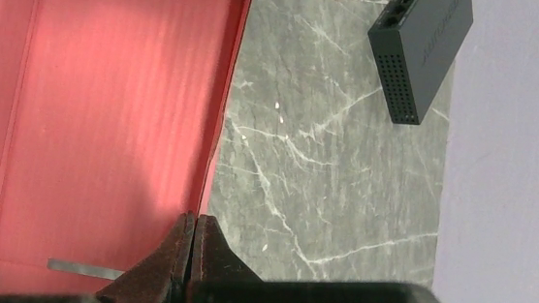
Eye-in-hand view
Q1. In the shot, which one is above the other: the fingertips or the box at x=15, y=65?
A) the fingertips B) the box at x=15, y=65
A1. B

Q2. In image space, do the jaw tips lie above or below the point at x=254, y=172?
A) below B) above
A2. A

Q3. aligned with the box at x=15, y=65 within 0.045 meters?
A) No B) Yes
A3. A

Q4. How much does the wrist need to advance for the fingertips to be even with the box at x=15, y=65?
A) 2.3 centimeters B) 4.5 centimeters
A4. B

